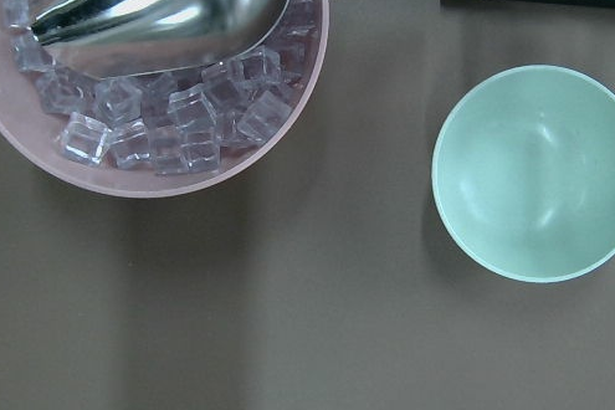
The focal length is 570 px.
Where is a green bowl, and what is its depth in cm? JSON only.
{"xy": [541, 157], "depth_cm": 40.5}
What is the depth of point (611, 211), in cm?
37.4
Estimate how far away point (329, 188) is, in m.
0.409
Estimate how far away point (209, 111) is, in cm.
35.0
